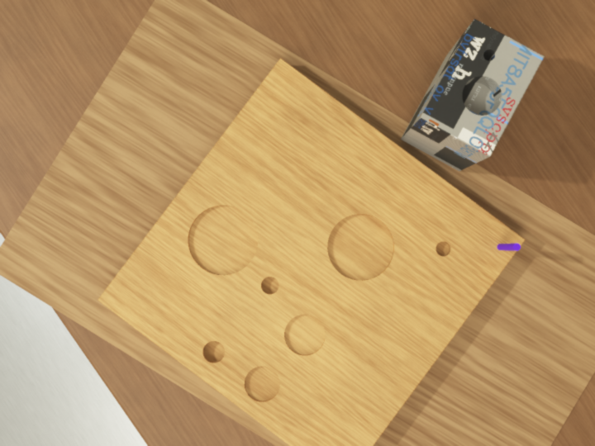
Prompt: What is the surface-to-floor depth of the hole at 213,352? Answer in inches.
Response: 0.3 in.

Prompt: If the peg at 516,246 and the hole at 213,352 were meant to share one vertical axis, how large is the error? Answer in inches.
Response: 7.6 in.

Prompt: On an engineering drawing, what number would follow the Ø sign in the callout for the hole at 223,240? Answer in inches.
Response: 1.8 in.

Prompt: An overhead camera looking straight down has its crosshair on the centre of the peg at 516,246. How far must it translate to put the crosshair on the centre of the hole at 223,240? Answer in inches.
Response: 7.0 in.

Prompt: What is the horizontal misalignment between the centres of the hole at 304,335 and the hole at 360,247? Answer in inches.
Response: 2.6 in.

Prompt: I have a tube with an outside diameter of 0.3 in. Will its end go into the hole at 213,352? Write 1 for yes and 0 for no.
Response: 1

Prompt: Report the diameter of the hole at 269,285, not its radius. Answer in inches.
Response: 0.4 in.

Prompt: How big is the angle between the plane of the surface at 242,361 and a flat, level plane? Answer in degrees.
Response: 0 deg.

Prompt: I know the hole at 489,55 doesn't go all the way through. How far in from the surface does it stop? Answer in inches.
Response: 0.3 in.

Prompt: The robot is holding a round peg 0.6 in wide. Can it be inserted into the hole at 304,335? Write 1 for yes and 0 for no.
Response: 1

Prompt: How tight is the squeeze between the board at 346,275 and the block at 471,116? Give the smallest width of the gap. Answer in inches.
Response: 0.3 in.

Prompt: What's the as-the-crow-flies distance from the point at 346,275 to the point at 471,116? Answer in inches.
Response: 5.1 in.

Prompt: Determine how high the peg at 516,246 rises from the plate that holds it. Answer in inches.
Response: 1.4 in.

